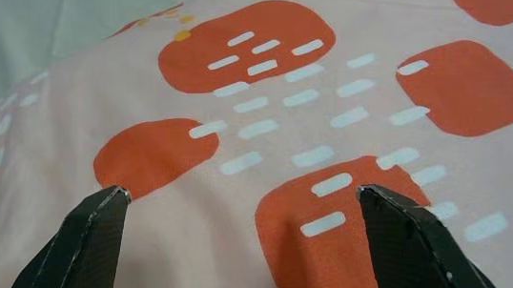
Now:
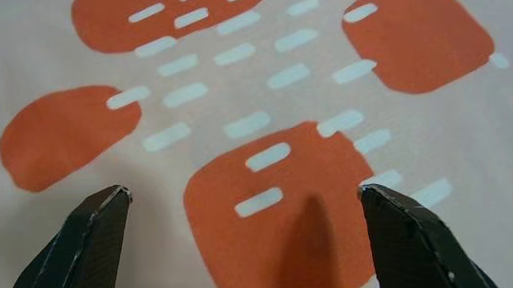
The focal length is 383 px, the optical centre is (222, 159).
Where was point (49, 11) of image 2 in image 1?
[139, 60]
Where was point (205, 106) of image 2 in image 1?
[275, 139]
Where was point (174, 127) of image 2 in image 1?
[248, 155]
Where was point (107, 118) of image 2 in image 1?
[188, 145]
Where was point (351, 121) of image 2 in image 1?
[408, 157]
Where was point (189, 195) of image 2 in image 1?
[260, 215]
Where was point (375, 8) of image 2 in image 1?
[426, 64]
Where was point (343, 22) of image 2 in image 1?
[397, 75]
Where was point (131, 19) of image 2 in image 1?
[210, 67]
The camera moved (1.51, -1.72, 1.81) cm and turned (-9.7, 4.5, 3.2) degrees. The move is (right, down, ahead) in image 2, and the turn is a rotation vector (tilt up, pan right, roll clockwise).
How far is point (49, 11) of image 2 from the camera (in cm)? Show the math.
In image 1: (139, 60)
Lens distortion: small
Without the rotation = (139, 60) rotated by (9.7, -4.5, -3.2) degrees = (93, -10)
Shift in x = 93 − 49 = 44 px
Pixels from centre = 93 − 222 = -129 px
Depth = (focal length × move right − pixels from centre × move ahead) ÷ shift = (383 × 1.51 − (-129) × 1.81) ÷ 44 = (578.33 − (-233.49)) ÷ 44 = 811.82 ÷ 44 = 18.5 cm
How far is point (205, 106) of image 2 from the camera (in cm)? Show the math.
In image 1: (275, 139)
Lens distortion: small
Without the rotation = (275, 139) rotated by (9.7, -4.5, -3.2) degrees = (242, 71)
Shift in x = 242 − 205 = 37 px
Pixels from centre = 242 − 222 = 20 px
Depth = (focal length × move right − pixels from centre × move ahead) ÷ shift = (383 × 1.51 − 20 × 1.81) ÷ 37 = (578.33 − 36.2) ÷ 37 = 542.13 ÷ 37 = 14.7 cm
